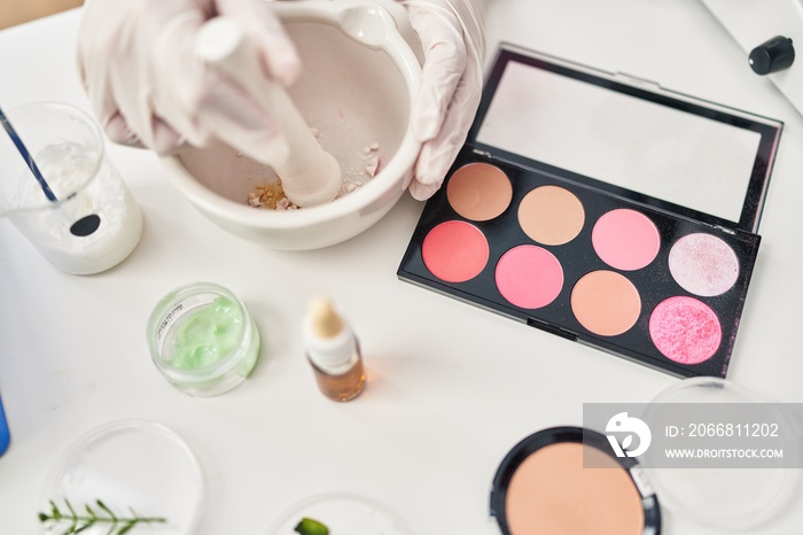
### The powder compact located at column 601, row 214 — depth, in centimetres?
65.3 cm

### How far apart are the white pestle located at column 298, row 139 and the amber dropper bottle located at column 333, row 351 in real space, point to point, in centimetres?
11.3 cm

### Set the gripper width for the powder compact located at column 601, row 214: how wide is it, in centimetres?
18.2 cm

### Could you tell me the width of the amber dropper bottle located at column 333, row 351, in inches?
1.0 in

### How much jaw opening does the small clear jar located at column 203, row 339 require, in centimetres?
5.9 cm

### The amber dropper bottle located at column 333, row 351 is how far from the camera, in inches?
21.8 in

